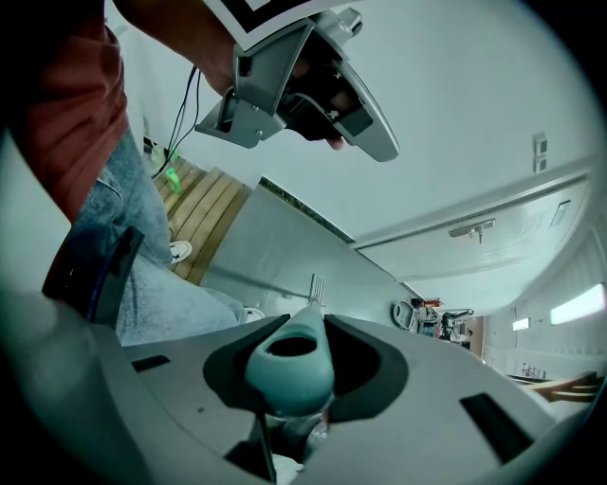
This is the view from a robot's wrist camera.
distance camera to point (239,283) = 81.6 cm
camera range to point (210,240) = 82.5 cm
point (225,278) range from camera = 78.4 cm
